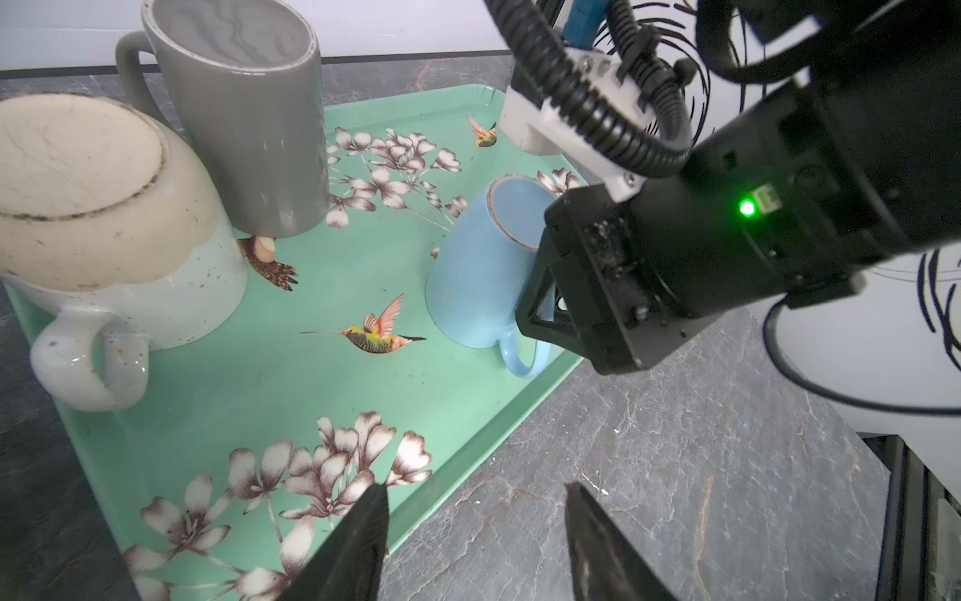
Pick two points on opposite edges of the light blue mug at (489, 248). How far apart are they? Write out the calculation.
True span ≈ 11.6 cm
Endpoints: (487, 347), (491, 183)
Span in the image = √((491 − 487)² + (347 − 183)²) = 164 px
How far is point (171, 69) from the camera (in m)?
0.163
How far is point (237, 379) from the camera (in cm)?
20.3
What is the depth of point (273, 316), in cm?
22.5
